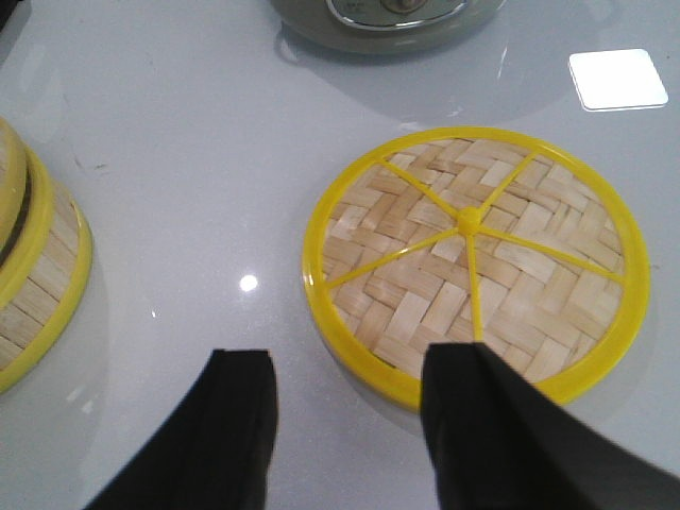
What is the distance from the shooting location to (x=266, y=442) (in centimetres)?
9.3

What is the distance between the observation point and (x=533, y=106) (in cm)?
43.8

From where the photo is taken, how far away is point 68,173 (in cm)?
44.7

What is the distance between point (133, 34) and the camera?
0.550 metres

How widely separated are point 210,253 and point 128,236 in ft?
0.230

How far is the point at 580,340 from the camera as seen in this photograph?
0.987 ft

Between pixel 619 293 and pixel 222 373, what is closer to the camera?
pixel 222 373

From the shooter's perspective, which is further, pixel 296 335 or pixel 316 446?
pixel 296 335

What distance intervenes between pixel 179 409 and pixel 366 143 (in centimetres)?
36.9

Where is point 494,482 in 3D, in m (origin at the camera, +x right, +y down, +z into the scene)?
(0.022, 0.033, 0.073)

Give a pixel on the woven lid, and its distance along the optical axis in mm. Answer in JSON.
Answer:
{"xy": [473, 260], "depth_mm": 319}

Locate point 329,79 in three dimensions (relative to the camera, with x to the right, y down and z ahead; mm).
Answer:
(-6, -150, 482)

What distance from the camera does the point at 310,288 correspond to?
33.9 centimetres

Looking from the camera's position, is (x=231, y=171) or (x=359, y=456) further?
(x=231, y=171)

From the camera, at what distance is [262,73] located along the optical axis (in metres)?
0.495

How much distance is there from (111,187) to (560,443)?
42.8 centimetres

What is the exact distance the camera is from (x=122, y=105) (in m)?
0.489
